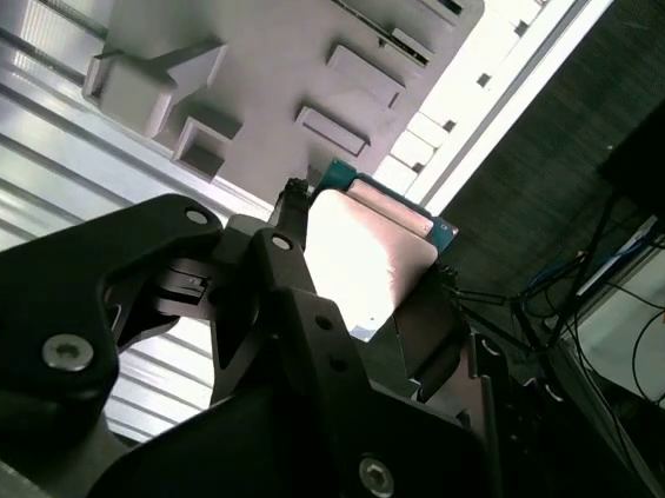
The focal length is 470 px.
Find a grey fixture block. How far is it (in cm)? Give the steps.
Position in the image: (383, 87)
Edges: (333, 52), (397, 98)
Size in the image = sqrt((397 - 333)^2 + (98 - 52)^2) = 79 px
True size: about 5.5 cm
Depth = focal length * true size / size in the image = 470 * 5.5 / 79 = 32.7 cm
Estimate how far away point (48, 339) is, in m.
0.063
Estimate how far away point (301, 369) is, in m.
0.076
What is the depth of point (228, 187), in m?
0.396
